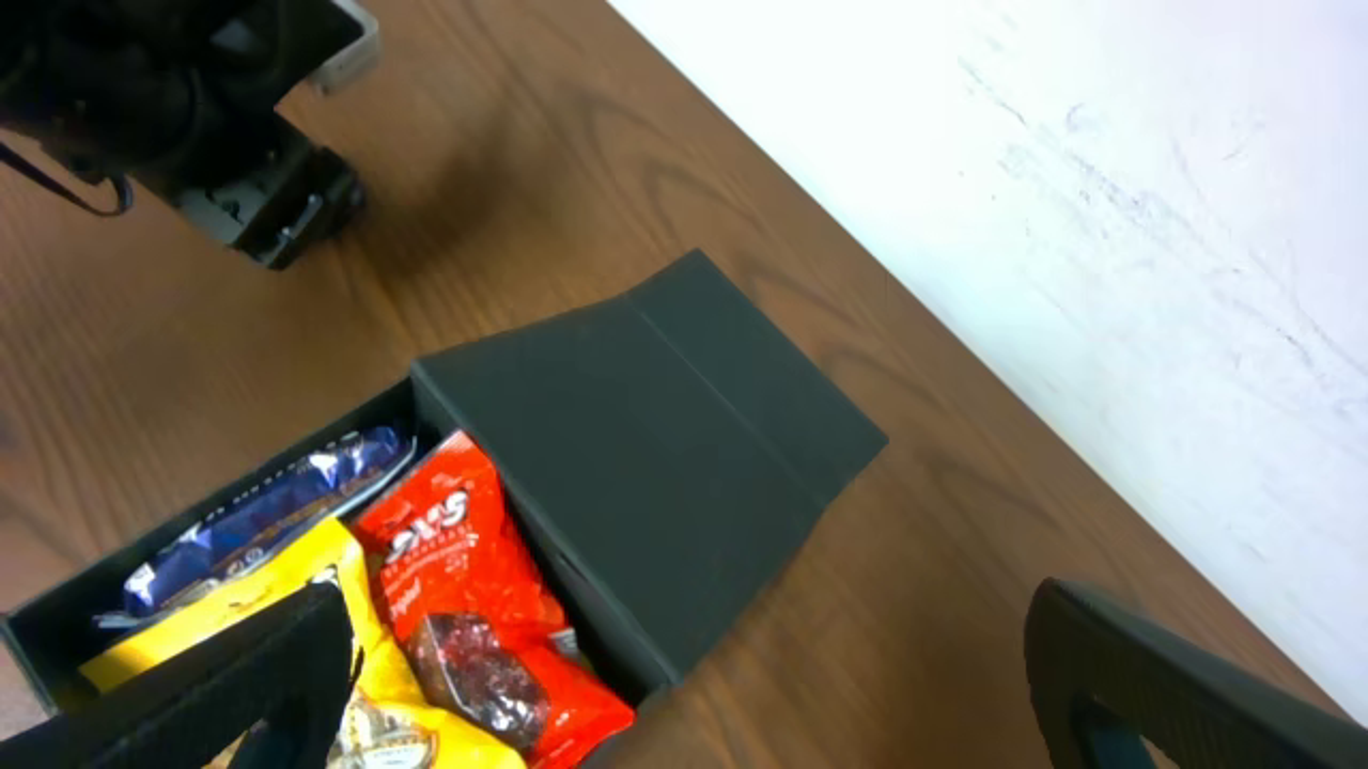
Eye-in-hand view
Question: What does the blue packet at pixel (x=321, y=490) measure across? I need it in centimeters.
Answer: about 3.0 centimeters

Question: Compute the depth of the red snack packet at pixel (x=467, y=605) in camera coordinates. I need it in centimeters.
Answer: about 31.3 centimeters

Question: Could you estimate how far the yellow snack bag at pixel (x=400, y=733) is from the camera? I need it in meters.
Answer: about 0.278 meters

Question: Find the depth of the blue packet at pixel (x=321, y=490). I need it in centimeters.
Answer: about 32.5 centimeters

